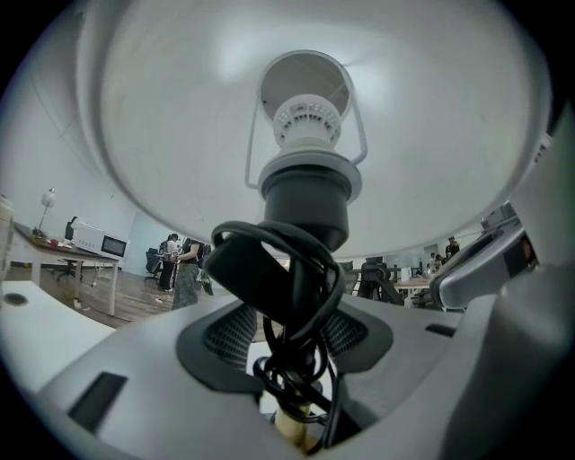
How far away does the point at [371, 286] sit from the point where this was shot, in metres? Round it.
1.53 m.
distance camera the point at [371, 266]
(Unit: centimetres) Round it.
155 cm.
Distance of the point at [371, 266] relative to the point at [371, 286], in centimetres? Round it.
27 cm.
